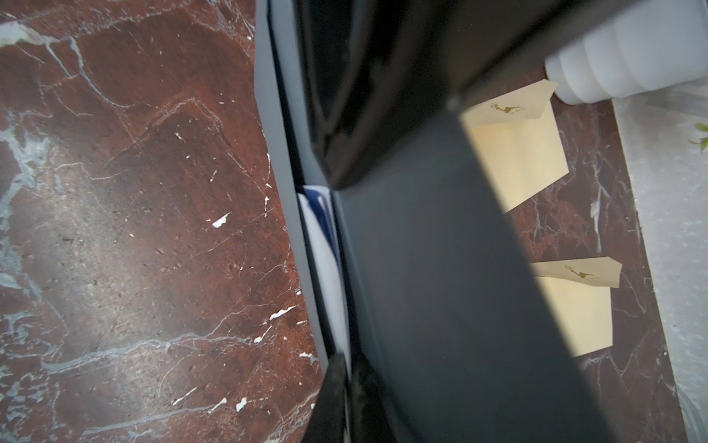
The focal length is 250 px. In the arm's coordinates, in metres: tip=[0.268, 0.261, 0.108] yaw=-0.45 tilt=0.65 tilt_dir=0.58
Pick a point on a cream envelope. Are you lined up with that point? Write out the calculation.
Cream envelope: pixel (510, 125)
Going straight down, the gripper lands at: (299, 306)
Error right in the picture ≈ 0.225 m
Error up in the picture ≈ 0.168 m
Picture right, in the arm's axes = (cos(yaw), sin(yaw)) = (cos(-0.45), sin(-0.45)) = (0.900, -0.435)
Picture up, in the arm's axes = (-sin(yaw), cos(yaw)) = (0.435, 0.900)
Move = error right × picture right + error up × picture up = 0.225 × (0.900, -0.435) + 0.168 × (0.435, 0.900) = (0.276, 0.053) m
New position = tip + move = (0.268, 0.261) + (0.276, 0.053) = (0.544, 0.314) m
Length of the move = √(0.276² + 0.053²) = 0.281 m
Lined up (within 0.02 m)? 0.281 ≥ 0.02, so no
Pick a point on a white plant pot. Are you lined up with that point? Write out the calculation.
White plant pot: pixel (608, 63)
Going straight down, the gripper lands at: (299, 306)
Error right in the picture ≈ 0.289 m
Error up in the picture ≈ 0.214 m
Picture right, in the arm's axes = (cos(yaw), sin(yaw)) = (cos(-0.45), sin(-0.45)) = (0.900, -0.435)
Picture up, in the arm's axes = (-sin(yaw), cos(yaw)) = (0.435, 0.900)
Move = error right × picture right + error up × picture up = 0.289 × (0.900, -0.435) + 0.214 × (0.435, 0.900) = (0.353, 0.067) m
New position = tip + move = (0.268, 0.261) + (0.353, 0.067) = (0.621, 0.328) m
Length of the move = √(0.353² + 0.067²) = 0.359 m
Lined up (within 0.02 m)? 0.359 ≥ 0.02, so no
